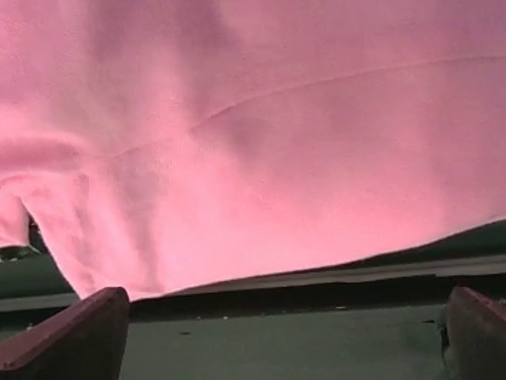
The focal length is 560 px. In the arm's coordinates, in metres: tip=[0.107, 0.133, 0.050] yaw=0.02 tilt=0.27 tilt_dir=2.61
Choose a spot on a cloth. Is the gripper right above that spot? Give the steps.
Cloth: at (221, 79)
Going straight down, the gripper lands at: (315, 209)
Offset right in the image: about -0.026 m
Offset up in the image: about 0.043 m
Image right, in the arm's axes = (cos(yaw), sin(yaw)) = (cos(0.02), sin(0.02)) = (1.000, 0.020)
Image up, in the arm's axes = (-sin(yaw), cos(yaw)) = (-0.020, 1.000)
Move = offset right * image right + offset up * image up = -0.026 * (1.000, 0.020) + 0.043 * (-0.020, 1.000) = (-0.027, 0.042) m
Goal = tip + move = (0.107, 0.133) + (-0.027, 0.042) = (0.080, 0.175) m
Length of the move = sqrt((-0.027)^2 + 0.042^2) = 0.050 m
Lined up (within 0.02 m)? 0.050 >= 0.02, so no
